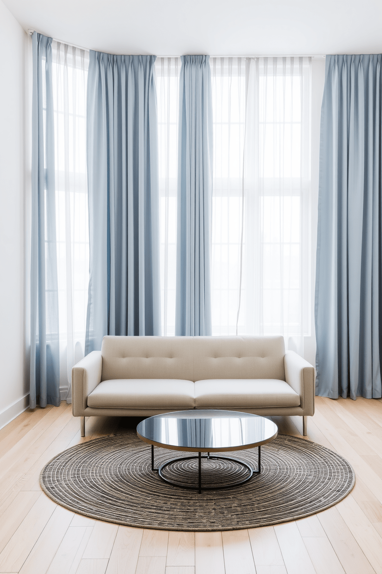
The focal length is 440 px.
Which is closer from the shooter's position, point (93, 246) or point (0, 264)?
point (0, 264)

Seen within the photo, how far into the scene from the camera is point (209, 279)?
4.14m

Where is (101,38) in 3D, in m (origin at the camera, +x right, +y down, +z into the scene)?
(-0.78, -2.16, 3.84)

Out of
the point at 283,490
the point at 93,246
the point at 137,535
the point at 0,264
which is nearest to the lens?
the point at 137,535

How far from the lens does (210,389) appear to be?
3.15 metres

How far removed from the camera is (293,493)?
2.27m

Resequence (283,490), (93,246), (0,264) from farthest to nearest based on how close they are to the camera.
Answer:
(93,246)
(0,264)
(283,490)

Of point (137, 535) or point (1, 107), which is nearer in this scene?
point (137, 535)

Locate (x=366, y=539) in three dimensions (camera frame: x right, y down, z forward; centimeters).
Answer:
(75, 107, 188)

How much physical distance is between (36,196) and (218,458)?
2.62 metres

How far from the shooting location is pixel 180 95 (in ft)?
13.6

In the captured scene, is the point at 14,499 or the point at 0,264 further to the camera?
the point at 0,264

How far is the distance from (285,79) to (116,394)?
10.8ft

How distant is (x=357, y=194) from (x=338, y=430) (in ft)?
7.12

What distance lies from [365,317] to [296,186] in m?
1.41

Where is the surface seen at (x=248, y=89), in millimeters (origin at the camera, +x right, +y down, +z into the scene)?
(553, -1882, 4207)

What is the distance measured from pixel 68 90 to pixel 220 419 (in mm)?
3209

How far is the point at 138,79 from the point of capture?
4.12m

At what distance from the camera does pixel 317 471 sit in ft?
8.29

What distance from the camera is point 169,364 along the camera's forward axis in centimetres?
355

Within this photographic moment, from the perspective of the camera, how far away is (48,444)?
2.98 metres

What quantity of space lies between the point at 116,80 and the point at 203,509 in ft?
12.0

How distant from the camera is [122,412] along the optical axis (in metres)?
3.08
